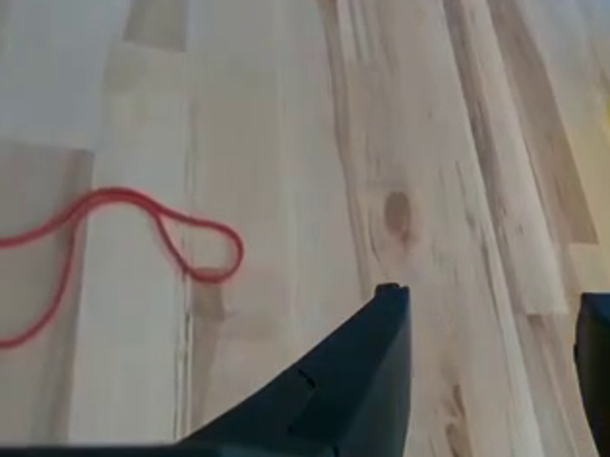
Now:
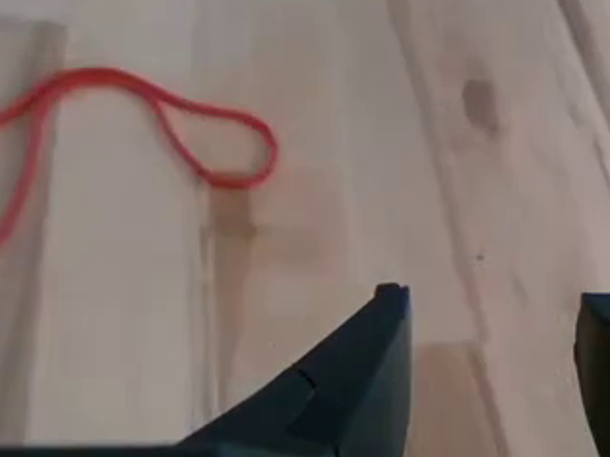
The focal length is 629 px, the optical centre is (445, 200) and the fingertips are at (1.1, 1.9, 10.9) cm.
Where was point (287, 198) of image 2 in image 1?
[248, 290]
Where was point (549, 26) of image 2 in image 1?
[460, 141]
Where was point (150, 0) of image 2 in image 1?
[155, 130]
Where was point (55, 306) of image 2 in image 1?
[84, 368]
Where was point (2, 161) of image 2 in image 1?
[51, 259]
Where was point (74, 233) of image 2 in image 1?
[98, 314]
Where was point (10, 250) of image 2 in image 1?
[55, 326]
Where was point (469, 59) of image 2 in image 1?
[393, 174]
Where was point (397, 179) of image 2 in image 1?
[329, 275]
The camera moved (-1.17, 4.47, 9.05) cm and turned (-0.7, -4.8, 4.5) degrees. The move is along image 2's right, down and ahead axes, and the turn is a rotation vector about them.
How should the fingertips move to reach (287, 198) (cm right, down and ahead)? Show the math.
In image 1: (248, 290)
Lens distortion: small
Corrected for the turn = (248, 290) rotated by (0.7, 4.8, -4.5) degrees = (312, 293)
Disparity in y = 293 - 198 = 95 px
Pixels from centre = 293 - 200 = 93 px
Depth = (focal length * move down - pixels from centre * move ahead) / disparity = (629 * 4.47 - 93 * 9.05) / 95 = (2811.63 - 841.65) / 95 = 1969.98 / 95 = 20.7 cm
Right of the camera = (x - centre x) * depth / focal length = (287 - 445) * 20.7 / 629 = -5.2 cm
Down from the camera = (y - centre y) * depth / focal length = (198 - 200) * 20.7 / 629 = -0.1 cm
Offset = (right, down, depth) - fingertips = (-5.2, -0.1, 20.7) - (1.1, 1.9, 10.9) = (-6.3, -2.0, 9.8) cm
If I closed now, would that point be between the fingertips? no
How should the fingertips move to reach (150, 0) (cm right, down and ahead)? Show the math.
In image 1: (155, 130)
Lens distortion: small
Corrected for the turn = (155, 130) rotated by (0.7, 4.8, -4.5) degrees = (212, 145)
Disparity in y = 145 - 0 = 145 px
Pixels from centre = 145 - 200 = -55 px
Depth = (focal length * move down - pixels from centre * move ahead) / disparity = (629 * 4.47 - (-55) * 9.05) / 145 = (2811.63 - (-497.75)) / 145 = 3309.38 / 145 = 22.8 cm
Right of the camera = (x - centre x) * depth / focal length = (150 - 445) * 22.8 / 629 = -10.7 cm
Down from the camera = (y - centre y) * depth / focal length = (0 - 200) * 22.8 / 629 = -7.2 cm
Offset = (right, down, depth) - fingertips = (-10.7, -7.2, 22.8) - (1.1, 1.9, 10.9) = (-11.8, -9.1, 11.9) cm
If I closed now, would that point be between the fingertips? no
